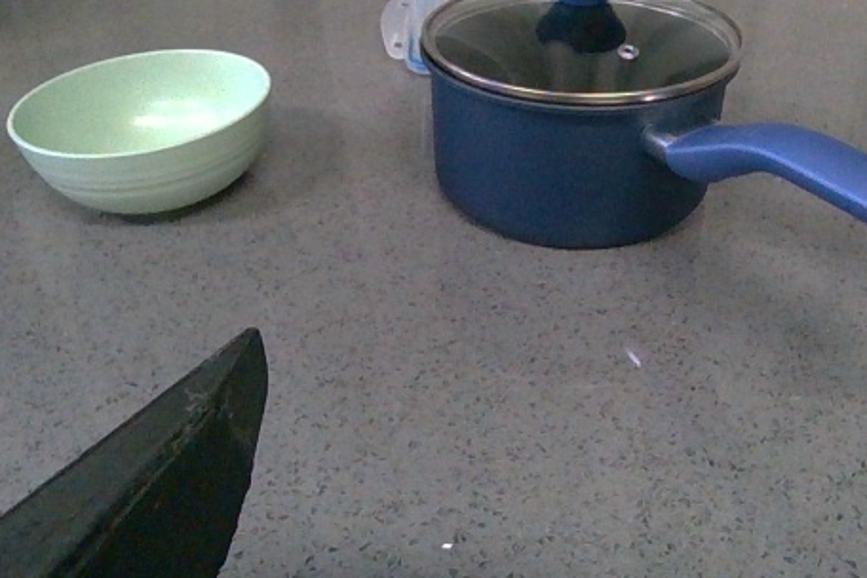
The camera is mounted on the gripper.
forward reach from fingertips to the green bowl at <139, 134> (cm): 34.4
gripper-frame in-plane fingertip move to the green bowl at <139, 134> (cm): 23.4 to the left and 14.0 down
